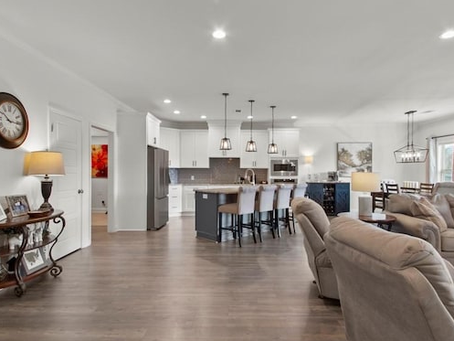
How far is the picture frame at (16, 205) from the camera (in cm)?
304.3
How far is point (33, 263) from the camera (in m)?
3.18
